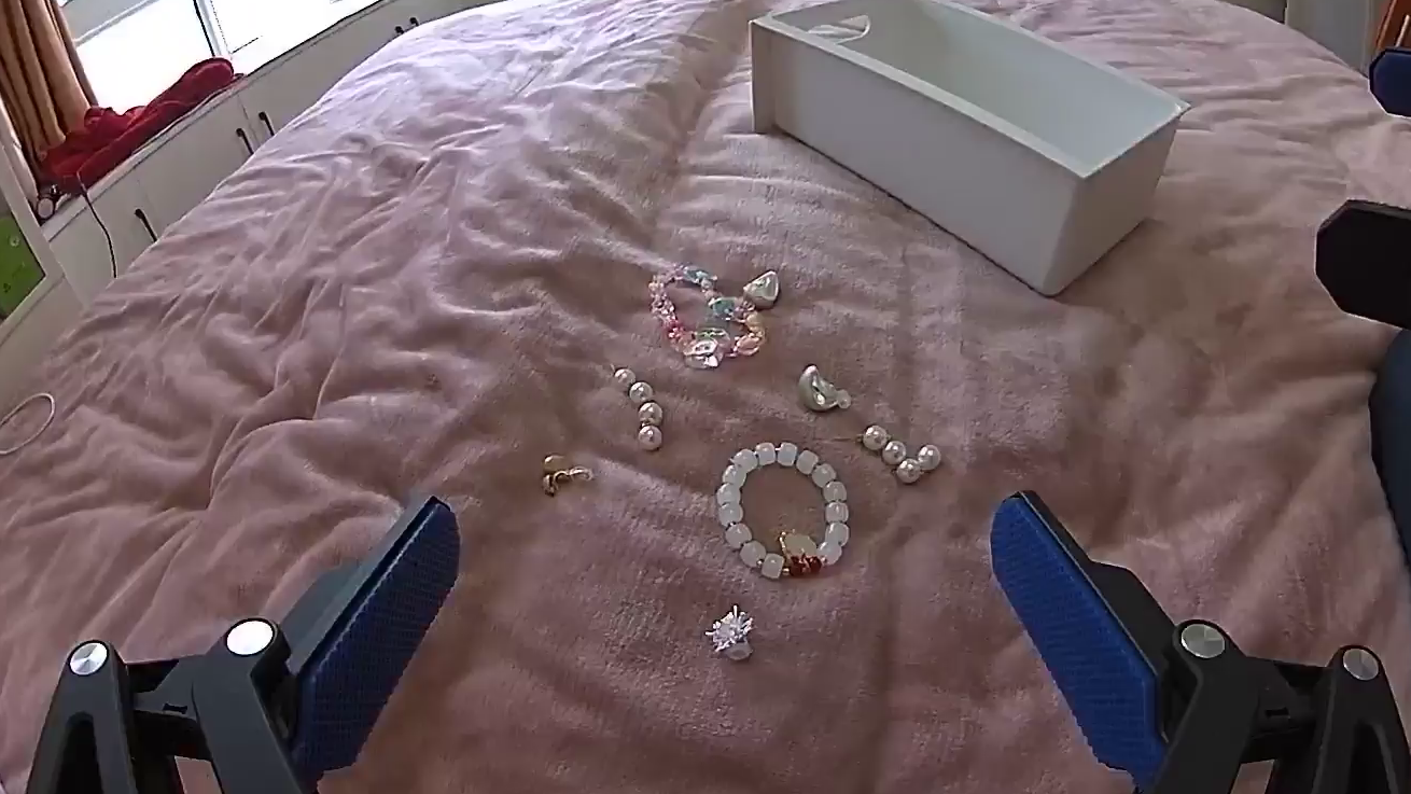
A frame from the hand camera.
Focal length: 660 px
Prompt: The jewelry at pixel (799, 557) width?
Response: Approximately 5.9 centimeters.

Prompt: Estimate the true distance between the white box at pixel (1027, 148) and the four-pearl earring at pixel (638, 391).
Response: Approximately 24.9 centimeters.

